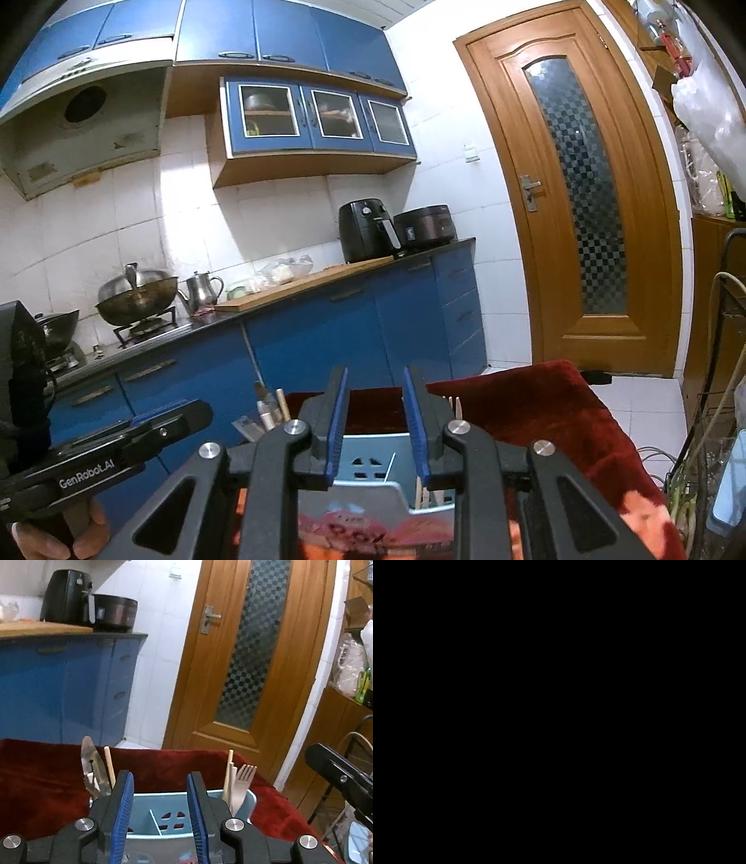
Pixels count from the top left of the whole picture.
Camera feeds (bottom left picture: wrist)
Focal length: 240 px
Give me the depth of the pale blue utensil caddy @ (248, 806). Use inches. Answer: 11.3 inches
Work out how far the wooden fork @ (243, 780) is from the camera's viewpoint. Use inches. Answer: 11.4 inches
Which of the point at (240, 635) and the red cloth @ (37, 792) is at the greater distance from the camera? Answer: the point at (240, 635)
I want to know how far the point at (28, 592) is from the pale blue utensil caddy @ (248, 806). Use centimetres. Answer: 137.8 centimetres
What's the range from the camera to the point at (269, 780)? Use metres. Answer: 1.662 metres
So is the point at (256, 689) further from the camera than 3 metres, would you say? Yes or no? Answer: no
